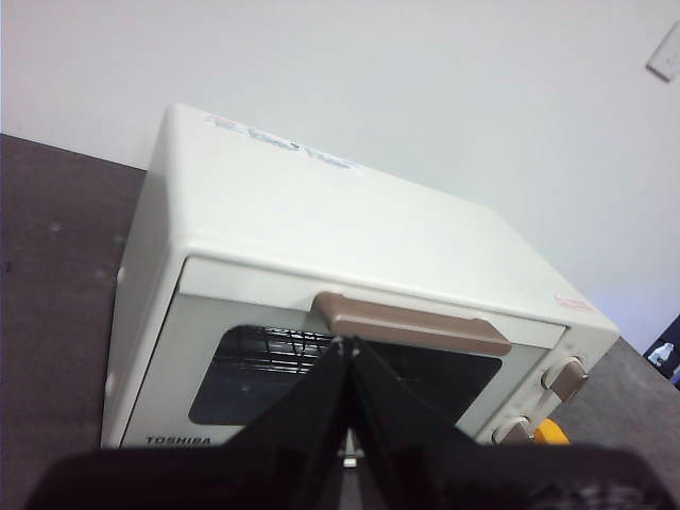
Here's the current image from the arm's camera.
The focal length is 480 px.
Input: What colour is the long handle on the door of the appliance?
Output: The handle is brown.
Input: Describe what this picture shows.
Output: A white Toshiba toaster oven with a brown door handle and two knobs sits on a dark surface, with a dark gripper in front of it.
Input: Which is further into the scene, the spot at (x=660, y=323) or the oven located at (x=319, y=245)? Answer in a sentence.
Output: The farther one is the spot at (x=660, y=323).
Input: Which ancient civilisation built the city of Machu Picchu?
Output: The Inca
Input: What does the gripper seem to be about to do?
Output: Possibly open the oven door
